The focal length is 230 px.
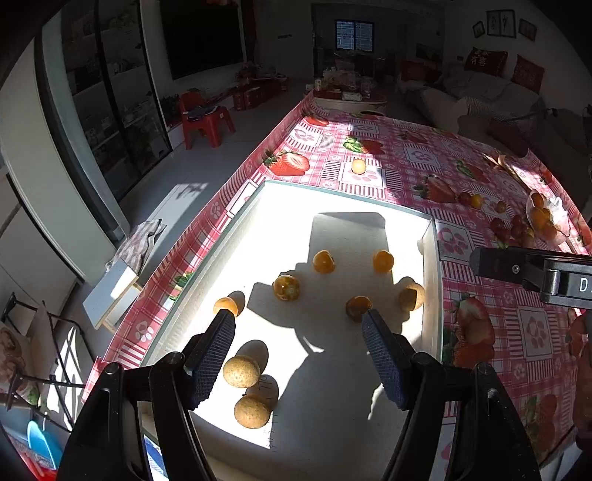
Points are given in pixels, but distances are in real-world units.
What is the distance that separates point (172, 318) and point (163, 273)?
43mm

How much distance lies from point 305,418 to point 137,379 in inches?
4.81

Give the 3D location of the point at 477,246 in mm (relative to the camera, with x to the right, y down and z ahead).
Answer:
(237, -9, 235)

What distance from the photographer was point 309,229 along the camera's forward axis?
10.02 inches

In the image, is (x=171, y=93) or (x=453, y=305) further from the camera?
(x=171, y=93)

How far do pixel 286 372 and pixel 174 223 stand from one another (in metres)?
1.208

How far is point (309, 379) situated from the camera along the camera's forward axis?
15.4cm

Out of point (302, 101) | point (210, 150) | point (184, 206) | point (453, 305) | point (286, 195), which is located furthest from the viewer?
point (210, 150)

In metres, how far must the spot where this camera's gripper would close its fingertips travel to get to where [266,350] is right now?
0.063

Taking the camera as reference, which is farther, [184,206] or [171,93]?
[171,93]

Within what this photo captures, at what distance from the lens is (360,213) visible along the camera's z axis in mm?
252

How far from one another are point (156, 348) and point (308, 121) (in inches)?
20.94

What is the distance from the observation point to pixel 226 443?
11.9 centimetres

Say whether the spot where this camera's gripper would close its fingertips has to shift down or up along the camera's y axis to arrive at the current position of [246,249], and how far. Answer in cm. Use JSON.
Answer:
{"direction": "up", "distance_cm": 3.8}

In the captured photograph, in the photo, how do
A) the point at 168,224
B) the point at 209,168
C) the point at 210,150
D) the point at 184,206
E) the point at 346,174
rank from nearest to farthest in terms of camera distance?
the point at 346,174 → the point at 168,224 → the point at 184,206 → the point at 209,168 → the point at 210,150

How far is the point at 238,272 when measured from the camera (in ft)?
0.721

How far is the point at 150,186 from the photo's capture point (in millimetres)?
1403

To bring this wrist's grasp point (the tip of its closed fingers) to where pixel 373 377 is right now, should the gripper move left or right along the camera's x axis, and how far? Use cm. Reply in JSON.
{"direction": "right", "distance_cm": 5.8}

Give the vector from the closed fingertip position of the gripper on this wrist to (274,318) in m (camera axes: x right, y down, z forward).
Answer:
(-0.020, 0.021, 0.058)

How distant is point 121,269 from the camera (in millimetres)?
703

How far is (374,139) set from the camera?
0.438m

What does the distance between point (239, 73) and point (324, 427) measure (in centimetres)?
392.8

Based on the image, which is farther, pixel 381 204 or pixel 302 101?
pixel 302 101

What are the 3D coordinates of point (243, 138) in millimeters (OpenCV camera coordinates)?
(-493, -1025, 1827)

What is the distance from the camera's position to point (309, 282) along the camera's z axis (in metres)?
0.211

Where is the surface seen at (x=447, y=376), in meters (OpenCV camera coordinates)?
(0.055, 0.046, 0.062)

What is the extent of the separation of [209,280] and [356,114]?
616 millimetres
